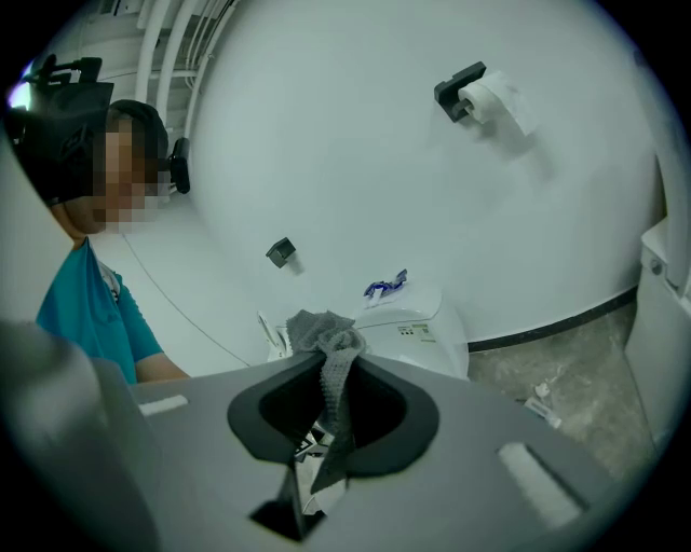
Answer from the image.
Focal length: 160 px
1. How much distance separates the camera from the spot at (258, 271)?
143 cm.
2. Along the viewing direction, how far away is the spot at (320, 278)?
105 cm.
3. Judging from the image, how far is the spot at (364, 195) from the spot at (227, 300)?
179 cm.
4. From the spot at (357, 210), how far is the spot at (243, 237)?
108 cm.
